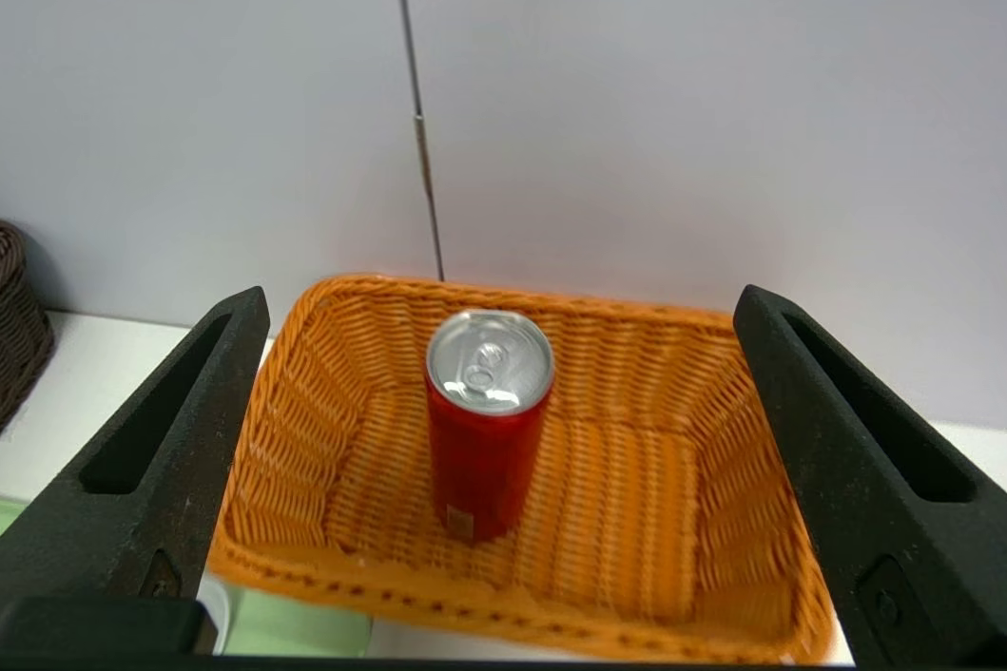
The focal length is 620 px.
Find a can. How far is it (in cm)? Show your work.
Location: (490, 358)
Edges: (429, 425), (542, 425)
Size in the image = 542 − 429 = 113 px
Real size ≈ 5.1 cm
Distance from the camera = focal length × real size ÷ size in the image = 620 × 5.1 ÷ 113 = 28.0 cm
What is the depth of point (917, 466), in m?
0.080
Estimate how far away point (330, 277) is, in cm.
41.9
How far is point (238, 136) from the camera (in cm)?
34.1
